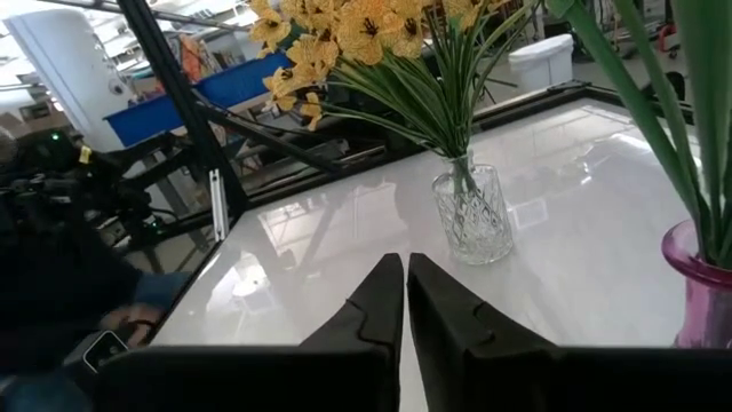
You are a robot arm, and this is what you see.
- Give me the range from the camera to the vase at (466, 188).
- 34.2 centimeters.
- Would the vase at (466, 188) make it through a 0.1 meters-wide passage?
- Yep.
